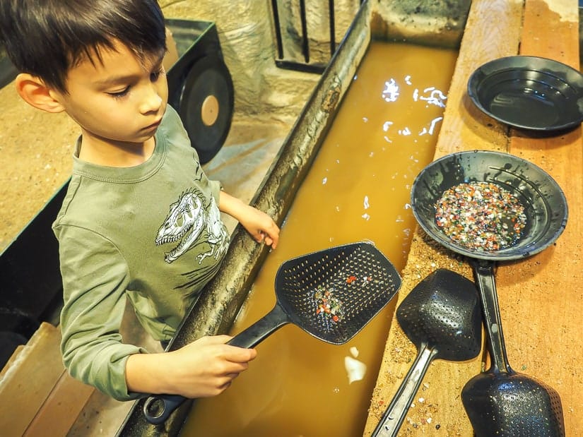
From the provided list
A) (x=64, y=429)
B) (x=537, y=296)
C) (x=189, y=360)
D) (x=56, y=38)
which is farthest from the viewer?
(x=64, y=429)

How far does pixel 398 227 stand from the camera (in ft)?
3.92

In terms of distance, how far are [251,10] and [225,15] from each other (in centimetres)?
14

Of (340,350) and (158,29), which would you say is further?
(340,350)

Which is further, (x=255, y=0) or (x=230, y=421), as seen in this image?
(x=255, y=0)

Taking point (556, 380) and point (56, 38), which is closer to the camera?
point (56, 38)

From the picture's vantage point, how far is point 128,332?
6.03 ft

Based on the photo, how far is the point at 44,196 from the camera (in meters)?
1.77

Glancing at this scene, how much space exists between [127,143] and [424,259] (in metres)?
0.68

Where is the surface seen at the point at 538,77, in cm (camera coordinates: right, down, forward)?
(74, -43, 125)

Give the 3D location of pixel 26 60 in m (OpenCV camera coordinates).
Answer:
(-0.38, -0.23, 0.60)

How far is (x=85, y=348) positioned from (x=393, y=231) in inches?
32.8

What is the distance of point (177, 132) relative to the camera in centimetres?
98

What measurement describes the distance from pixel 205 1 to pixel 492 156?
1880 millimetres

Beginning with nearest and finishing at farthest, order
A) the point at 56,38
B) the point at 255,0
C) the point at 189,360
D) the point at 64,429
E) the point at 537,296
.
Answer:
the point at 56,38 < the point at 189,360 < the point at 537,296 < the point at 64,429 < the point at 255,0

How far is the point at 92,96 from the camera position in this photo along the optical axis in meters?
0.62

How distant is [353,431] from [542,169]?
76 centimetres

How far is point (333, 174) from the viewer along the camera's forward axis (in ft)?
4.48

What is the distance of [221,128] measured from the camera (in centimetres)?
249

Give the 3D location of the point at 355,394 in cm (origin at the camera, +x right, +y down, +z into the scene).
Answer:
(15, 40, 95)

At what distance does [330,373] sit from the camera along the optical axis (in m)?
0.98

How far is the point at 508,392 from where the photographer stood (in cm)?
68

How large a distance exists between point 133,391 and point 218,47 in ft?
6.26
